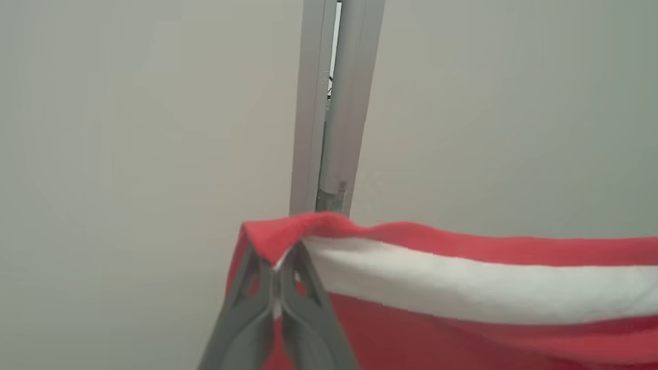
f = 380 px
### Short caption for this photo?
Gripper pinching red and white fabric

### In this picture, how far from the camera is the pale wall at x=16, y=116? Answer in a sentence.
The pale wall at x=16, y=116 is at a depth of 28.4 centimetres.

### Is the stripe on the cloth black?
No, the stripe is white.

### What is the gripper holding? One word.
Fabric

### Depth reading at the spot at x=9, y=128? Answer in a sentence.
The distance between the camera and the spot at x=9, y=128 comes out to 28.7 centimetres.

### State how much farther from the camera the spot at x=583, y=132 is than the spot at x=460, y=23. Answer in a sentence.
From the viewpoint, the spot at x=583, y=132 is farther than the spot at x=460, y=23 by approximately 9.8 centimetres.

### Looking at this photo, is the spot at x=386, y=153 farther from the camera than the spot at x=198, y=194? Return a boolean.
True

